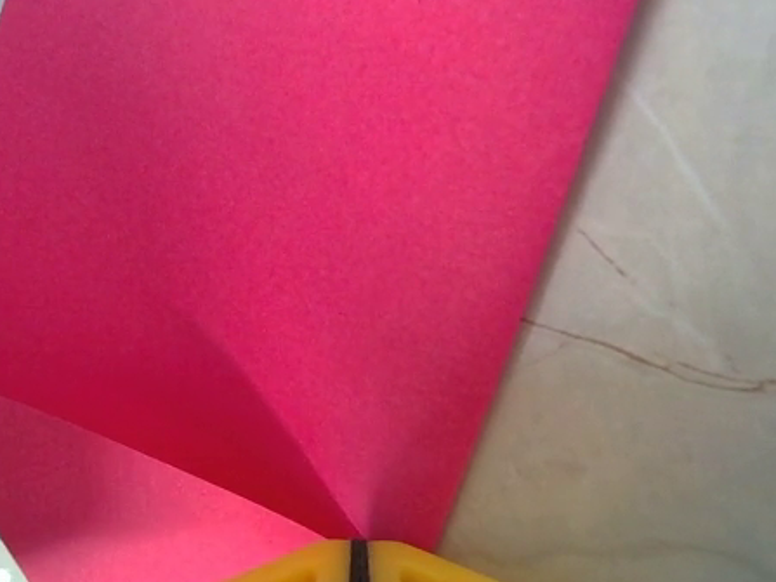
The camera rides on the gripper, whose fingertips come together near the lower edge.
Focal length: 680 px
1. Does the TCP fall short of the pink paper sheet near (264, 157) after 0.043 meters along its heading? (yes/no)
no
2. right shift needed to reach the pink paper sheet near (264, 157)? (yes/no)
no
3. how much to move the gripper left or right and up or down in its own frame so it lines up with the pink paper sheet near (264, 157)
left: 0.013 meters / up: 0.052 meters
